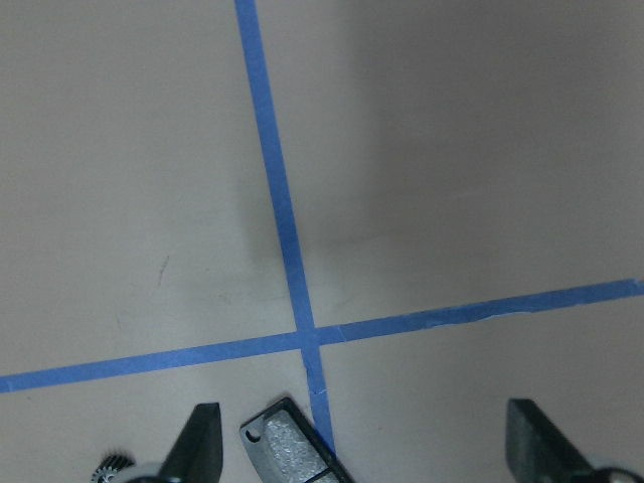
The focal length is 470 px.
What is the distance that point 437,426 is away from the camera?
261 millimetres

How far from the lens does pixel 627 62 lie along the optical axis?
23.1 cm

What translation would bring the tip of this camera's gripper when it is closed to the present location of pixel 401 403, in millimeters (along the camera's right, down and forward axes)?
(31, 31, 100)

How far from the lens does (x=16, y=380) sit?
0.863ft

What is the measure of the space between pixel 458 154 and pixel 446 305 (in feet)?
0.26

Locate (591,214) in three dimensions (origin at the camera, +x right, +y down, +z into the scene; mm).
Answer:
(138, -15, 242)

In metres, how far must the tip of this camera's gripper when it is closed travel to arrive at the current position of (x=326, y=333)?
0.10

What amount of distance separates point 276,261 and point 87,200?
0.10m

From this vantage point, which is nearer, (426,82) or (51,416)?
(426,82)

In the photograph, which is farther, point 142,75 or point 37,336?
point 37,336

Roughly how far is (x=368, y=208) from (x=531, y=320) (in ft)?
0.35

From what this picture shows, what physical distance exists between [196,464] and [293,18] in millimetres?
203

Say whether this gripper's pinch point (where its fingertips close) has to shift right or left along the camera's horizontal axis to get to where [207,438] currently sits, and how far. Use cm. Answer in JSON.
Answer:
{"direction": "left", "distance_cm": 4.5}

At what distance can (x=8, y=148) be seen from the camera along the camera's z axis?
0.24 meters

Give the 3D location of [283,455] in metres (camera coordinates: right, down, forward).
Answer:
(-0.023, 0.116, 0.255)

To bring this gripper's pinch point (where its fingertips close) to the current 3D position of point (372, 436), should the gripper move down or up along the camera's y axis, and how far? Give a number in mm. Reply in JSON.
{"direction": "down", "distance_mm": 51}

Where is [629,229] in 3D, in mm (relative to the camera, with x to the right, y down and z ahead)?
(159, -7, 243)

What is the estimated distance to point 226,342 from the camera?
0.842 feet

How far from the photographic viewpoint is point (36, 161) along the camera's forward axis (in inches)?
9.63

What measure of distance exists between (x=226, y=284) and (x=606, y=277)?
202 millimetres

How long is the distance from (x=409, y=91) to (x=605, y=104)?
99 millimetres

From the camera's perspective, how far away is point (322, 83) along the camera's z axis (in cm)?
23.5

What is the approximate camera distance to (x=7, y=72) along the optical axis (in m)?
0.24

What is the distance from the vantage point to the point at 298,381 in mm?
259

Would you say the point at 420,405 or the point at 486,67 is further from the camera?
the point at 420,405
